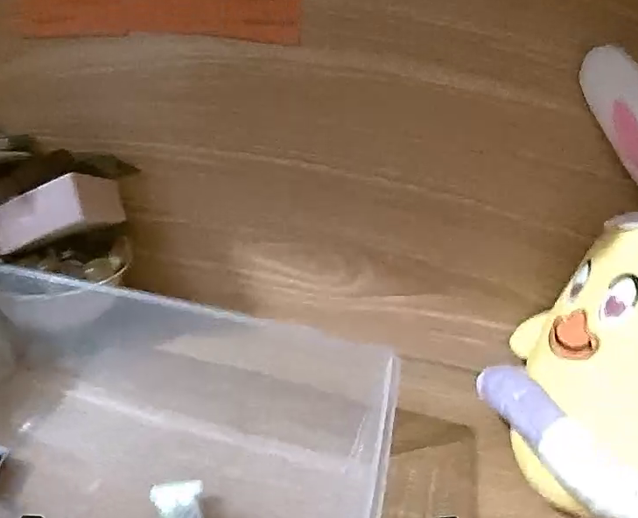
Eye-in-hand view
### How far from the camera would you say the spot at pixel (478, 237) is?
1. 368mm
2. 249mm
1.

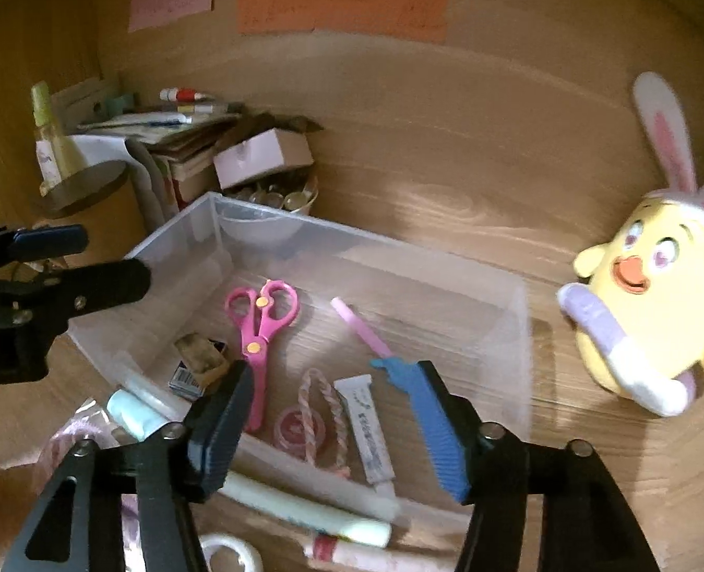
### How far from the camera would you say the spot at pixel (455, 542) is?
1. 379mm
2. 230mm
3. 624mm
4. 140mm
4.

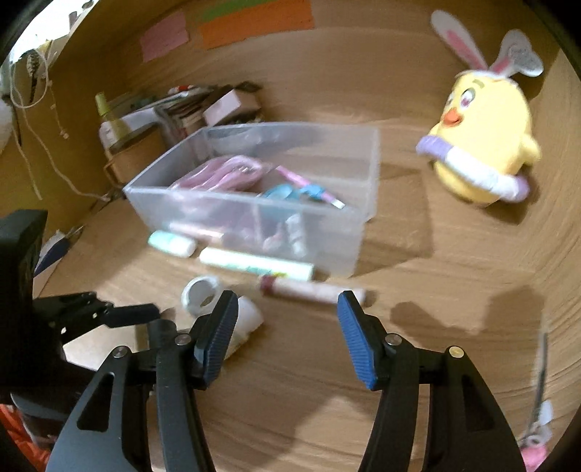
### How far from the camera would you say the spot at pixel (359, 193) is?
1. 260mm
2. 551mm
1.

